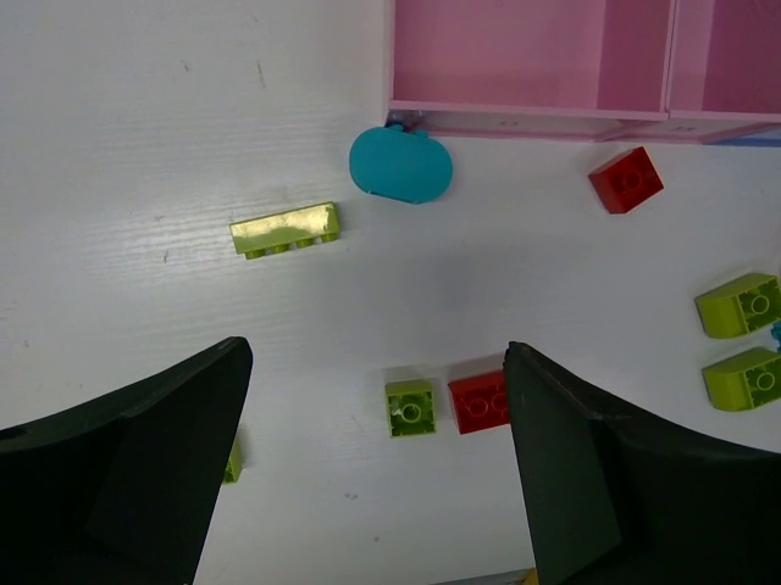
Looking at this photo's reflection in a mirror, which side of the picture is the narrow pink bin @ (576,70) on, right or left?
left

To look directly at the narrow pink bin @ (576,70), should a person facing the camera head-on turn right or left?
left

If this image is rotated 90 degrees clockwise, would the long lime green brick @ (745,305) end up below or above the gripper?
below

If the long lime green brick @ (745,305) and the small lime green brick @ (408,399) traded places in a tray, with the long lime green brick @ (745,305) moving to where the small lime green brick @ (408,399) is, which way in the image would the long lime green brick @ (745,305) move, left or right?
left

